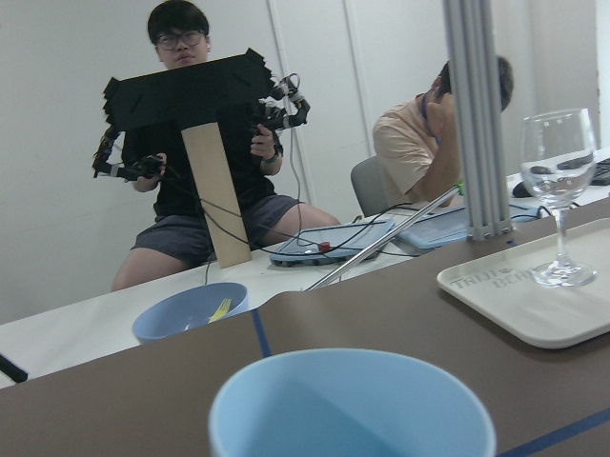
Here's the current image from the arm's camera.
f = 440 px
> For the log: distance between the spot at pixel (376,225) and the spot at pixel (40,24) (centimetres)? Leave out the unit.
201.5
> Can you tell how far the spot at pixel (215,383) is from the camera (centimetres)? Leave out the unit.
49.8
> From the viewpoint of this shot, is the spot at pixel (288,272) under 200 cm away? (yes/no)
yes
